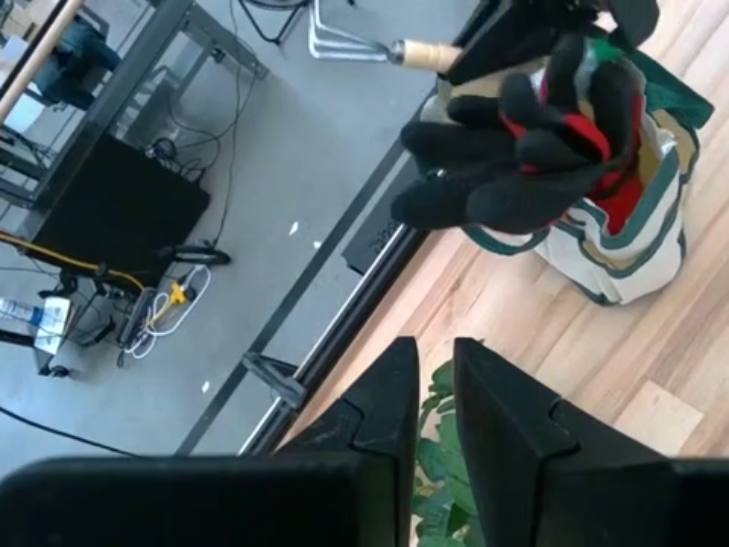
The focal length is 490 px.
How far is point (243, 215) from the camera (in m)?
2.209
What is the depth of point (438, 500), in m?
0.296
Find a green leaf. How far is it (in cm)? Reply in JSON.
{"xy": [435, 450], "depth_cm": 30.8}
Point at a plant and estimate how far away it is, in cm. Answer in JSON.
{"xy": [444, 506], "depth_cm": 28.4}
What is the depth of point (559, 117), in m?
0.268
